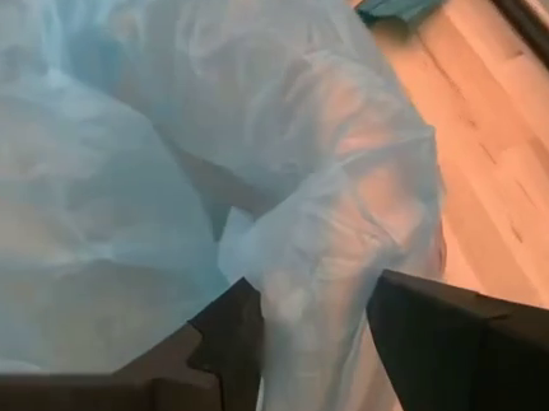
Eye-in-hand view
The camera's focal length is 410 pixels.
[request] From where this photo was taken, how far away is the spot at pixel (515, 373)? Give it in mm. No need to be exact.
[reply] ~56 millimeters
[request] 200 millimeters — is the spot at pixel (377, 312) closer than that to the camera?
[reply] yes
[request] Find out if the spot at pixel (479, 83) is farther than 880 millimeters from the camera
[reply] no
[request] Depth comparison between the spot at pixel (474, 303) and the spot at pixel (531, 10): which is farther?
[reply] the spot at pixel (531, 10)
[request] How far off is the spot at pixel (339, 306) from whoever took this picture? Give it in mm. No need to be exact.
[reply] ~105 millimeters
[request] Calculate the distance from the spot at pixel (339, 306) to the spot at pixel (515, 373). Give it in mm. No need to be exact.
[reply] ~52 millimeters
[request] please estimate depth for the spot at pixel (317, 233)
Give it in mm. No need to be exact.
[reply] ~113 millimeters
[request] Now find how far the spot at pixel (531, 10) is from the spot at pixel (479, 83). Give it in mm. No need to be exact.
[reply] ~110 millimeters
